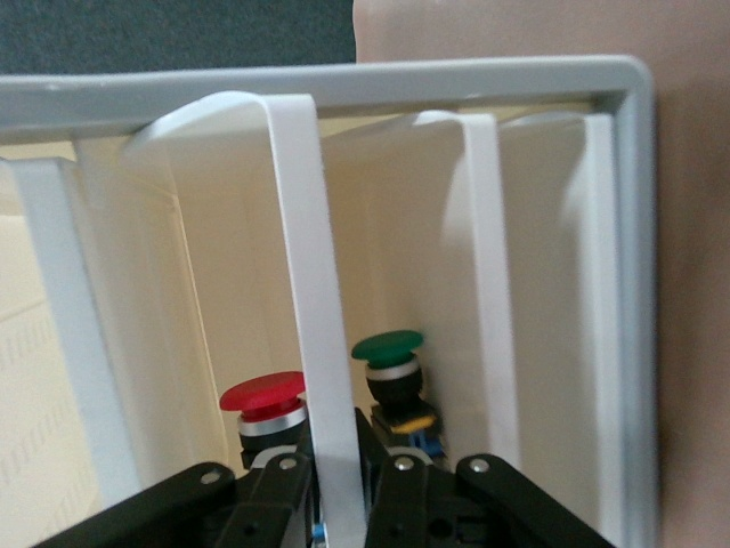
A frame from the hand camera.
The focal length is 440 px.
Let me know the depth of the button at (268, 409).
7.3 in
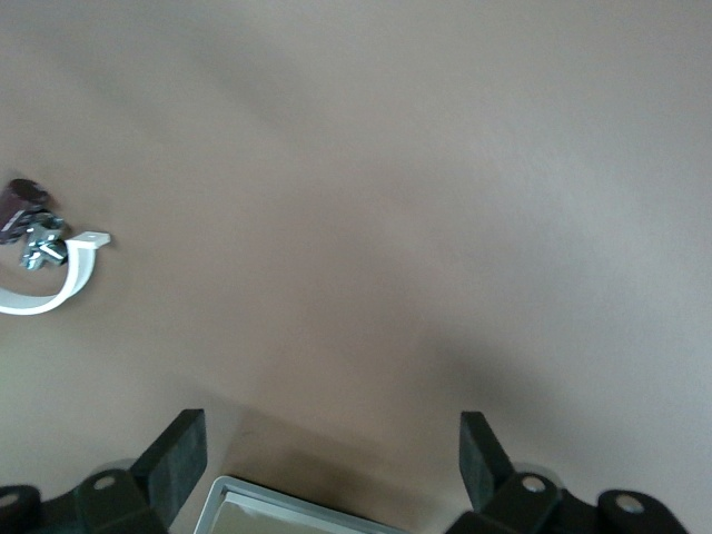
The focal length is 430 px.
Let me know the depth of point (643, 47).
12.4 in
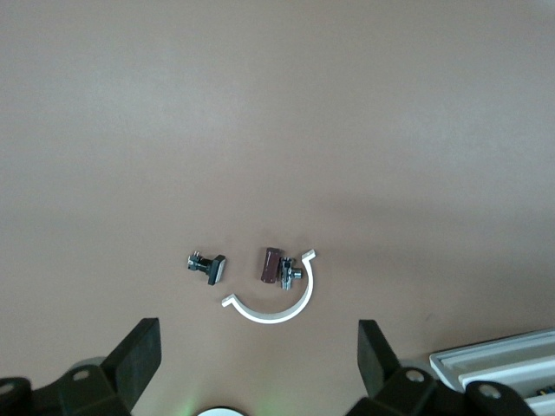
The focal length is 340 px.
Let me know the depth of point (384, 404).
3.5 in
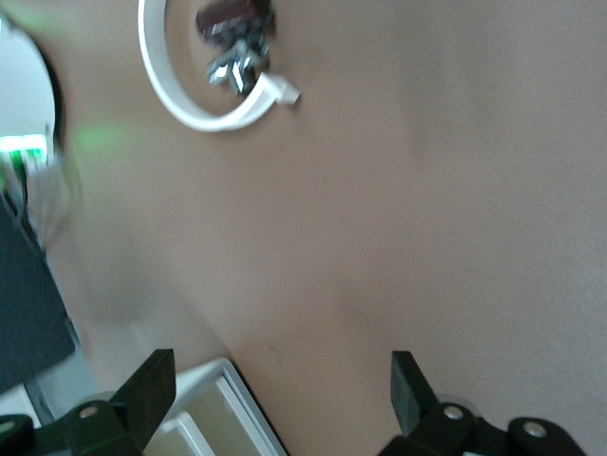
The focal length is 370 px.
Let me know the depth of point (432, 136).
10.0 in
